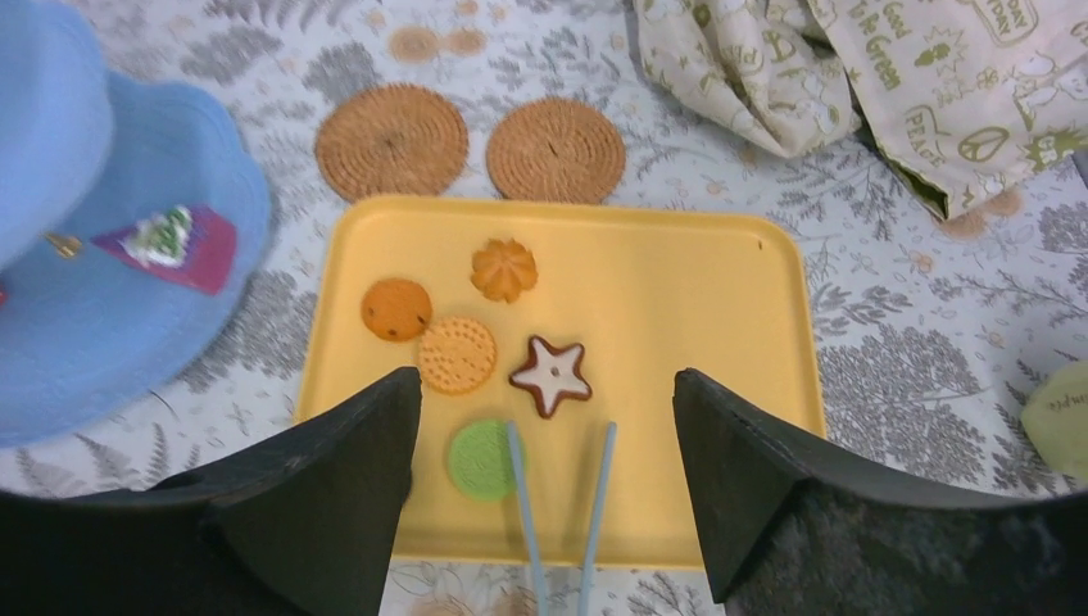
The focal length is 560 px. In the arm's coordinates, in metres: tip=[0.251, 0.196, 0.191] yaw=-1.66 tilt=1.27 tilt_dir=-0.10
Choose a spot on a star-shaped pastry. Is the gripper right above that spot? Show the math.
Star-shaped pastry: at (549, 372)
Spot straight below the gripper: (540, 468)
Offset right in the picture ≈ 0.005 m
Offset up in the picture ≈ 0.055 m
Picture right, in the arm's axes = (cos(yaw), sin(yaw)) = (cos(-1.66), sin(-1.66)) = (-0.089, -0.996)
Picture up, in the arm's axes = (-sin(yaw), cos(yaw)) = (0.996, -0.089)
Move = offset right × picture right + offset up × picture up = 0.005 × (-0.089, -0.996) + 0.055 × (0.996, -0.089) = (0.054, -0.010) m
Goal = tip + move = (0.251, 0.196) + (0.054, -0.010) = (0.305, 0.186) m
Length of the move = √(0.054² + (-0.010)²) = 0.055 m
Lined up (within 0.02 m)? 0.055 ≥ 0.02, so no
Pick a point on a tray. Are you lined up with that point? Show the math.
Tray: at (670, 288)
Spot straight below the gripper: (540, 468)
Offset right in the picture ≈ 0.084 m
Offset up in the picture ≈ 0.115 m
Picture right, in the arm's axes = (cos(yaw), sin(yaw)) = (cos(-1.66), sin(-1.66)) = (-0.089, -0.996)
Picture up, in the arm's axes = (-sin(yaw), cos(yaw)) = (0.996, -0.089)
Move = offset right × picture right + offset up × picture up = 0.084 × (-0.089, -0.996) + 0.115 × (0.996, -0.089) = (0.107, -0.094) m
Goal = tip + move = (0.251, 0.196) + (0.107, -0.094) = (0.358, 0.102) m
Length of the move = √(0.107² + (-0.094)²) = 0.142 m
Lined up (within 0.02 m)? 0.142 ≥ 0.02, so no
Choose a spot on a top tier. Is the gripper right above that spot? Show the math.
Top tier: at (54, 99)
Spot straight below the gripper: (540, 468)
Offset right in the picture ≈ -0.225 m
Offset up in the picture ≈ 0.147 m
Picture right, in the arm's axes = (cos(yaw), sin(yaw)) = (cos(-1.66), sin(-1.66)) = (-0.089, -0.996)
Picture up, in the arm's axes = (-sin(yaw), cos(yaw)) = (0.996, -0.089)
Move = offset right × picture right + offset up × picture up = -0.225 × (-0.089, -0.996) + 0.147 × (0.996, -0.089) = (0.166, 0.211) m
Goal = tip + move = (0.251, 0.196) + (0.166, 0.211) = (0.417, 0.407) m
Length of the move = √(0.166² + 0.211²) = 0.268 m
Lined up (within 0.02 m)? 0.268 ≥ 0.02, so no
